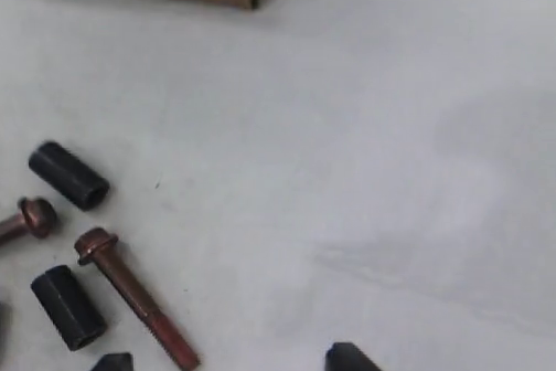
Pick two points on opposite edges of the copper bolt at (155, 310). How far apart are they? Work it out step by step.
True span: about 7.0 cm
Endpoints: (83, 234), (196, 353)
Span in the image = sqrt((196 - 83)^2 + (353 - 234)^2) = 164 px
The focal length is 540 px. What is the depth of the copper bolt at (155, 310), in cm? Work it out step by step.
Distance from the camera = focal length * true span / span in the image = 540 * 7.0 / 164 = 23.0 cm
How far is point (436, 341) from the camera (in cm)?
22.3
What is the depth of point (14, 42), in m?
0.268
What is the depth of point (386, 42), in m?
0.251
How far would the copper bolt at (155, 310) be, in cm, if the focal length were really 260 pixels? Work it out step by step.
Distance from the camera = focal length * true span / span in the image = 260 * 7.0 / 164 = 11.1 cm
